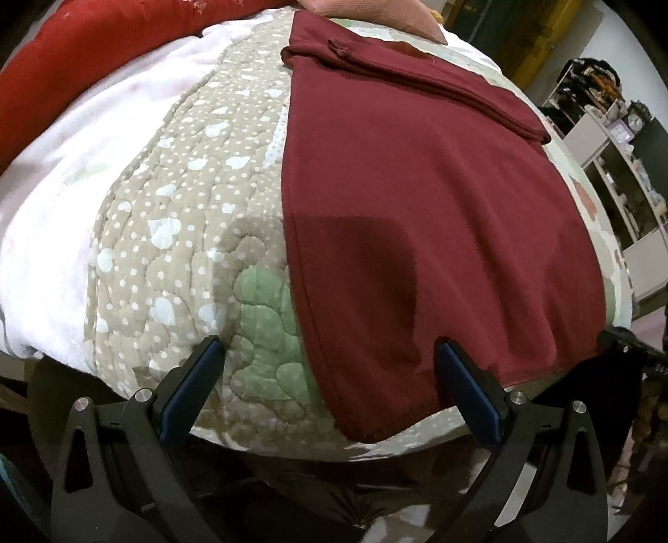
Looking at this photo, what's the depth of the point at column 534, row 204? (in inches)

Roughly 7.1 in

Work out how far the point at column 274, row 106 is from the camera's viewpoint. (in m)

Roughly 0.170 m

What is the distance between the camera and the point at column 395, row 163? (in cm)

Roughly 15.4 cm

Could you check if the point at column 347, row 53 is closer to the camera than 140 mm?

No

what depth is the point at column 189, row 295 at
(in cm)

Roughly 10.1 cm

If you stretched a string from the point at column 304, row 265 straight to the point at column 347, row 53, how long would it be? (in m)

Roughly 0.248 m

